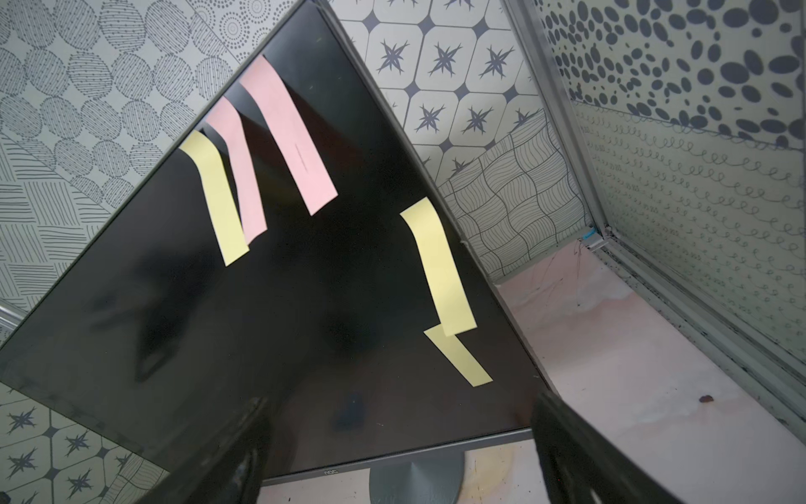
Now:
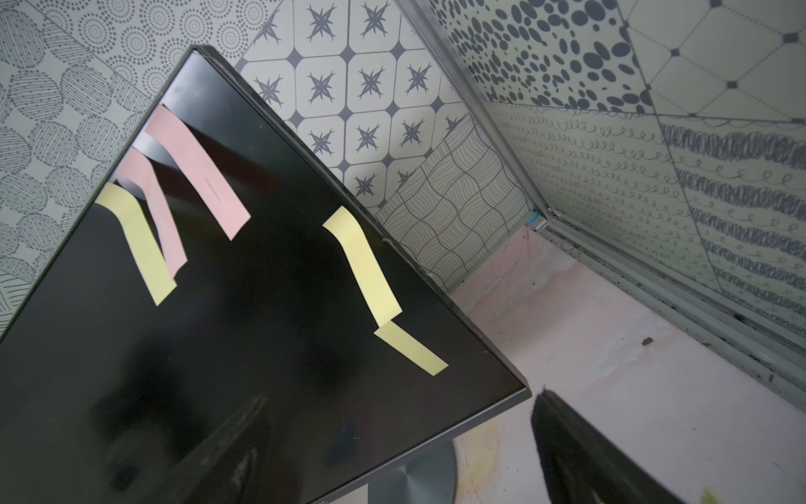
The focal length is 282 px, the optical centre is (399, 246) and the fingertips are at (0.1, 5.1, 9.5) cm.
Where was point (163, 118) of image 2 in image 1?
[261, 71]
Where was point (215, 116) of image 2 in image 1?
[317, 79]
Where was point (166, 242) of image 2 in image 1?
[244, 204]
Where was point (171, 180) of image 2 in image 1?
[257, 139]
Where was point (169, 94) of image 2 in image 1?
[271, 46]
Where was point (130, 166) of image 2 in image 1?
[218, 116]
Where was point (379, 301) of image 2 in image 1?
[451, 309]
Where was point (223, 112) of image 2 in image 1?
[327, 76]
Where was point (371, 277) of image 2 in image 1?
[446, 282]
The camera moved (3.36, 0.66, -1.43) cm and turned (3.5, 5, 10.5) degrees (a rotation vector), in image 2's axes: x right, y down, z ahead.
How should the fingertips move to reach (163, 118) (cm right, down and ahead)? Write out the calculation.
Same point in image 1: (261, 71)
Lens distortion: small
With the camera's turn undone = (261, 71) rotated by (-3.5, -5, -10.5) degrees = (205, 116)
Disparity in x = 205 − 163 = 42 px
Pixels from centre = 205 − 399 = -194 px
Depth = (focal length × move right − pixels from centre × move ahead) / disparity = (282 × 3.36 − (-194) × (-1.43)) / 42 = (947.52 − 277.42) / 42 = 670.1 / 42 = 16.0 cm
Right of the camera ≈ -13.4 cm
Down from the camera ≈ -6.8 cm
Offset = (right, down, depth) − fingertips = (-13.4, -6.8, 16.0) − (0.1, 5.1, 9.5) = (-13.5, -11.9, 6.5) cm
Between the fingers? no
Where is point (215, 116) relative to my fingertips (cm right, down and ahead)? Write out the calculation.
Same point in image 1: (317, 79)
Lens distortion: small
With the camera's turn undone = (317, 79) rotated by (-3.5, -5, -10.5) degrees = (265, 116)
Disparity in x = 265 − 215 = 50 px
Pixels from centre = 265 − 399 = -134 px
Depth = (focal length × move right − pixels from centre × move ahead) / disparity = (282 × 3.36 − (-134) × (-1.43)) / 50 = (947.52 − 191.62) / 50 = 755.9 / 50 = 15.1 cm
Right of the camera ≈ -9.8 cm
Down from the camera ≈ -6.5 cm
Offset = (right, down, depth) − fingertips = (-9.8, -6.5, 15.1) − (0.1, 5.1, 9.5) = (-9.9, -11.6, 5.6) cm
Between the fingers? no
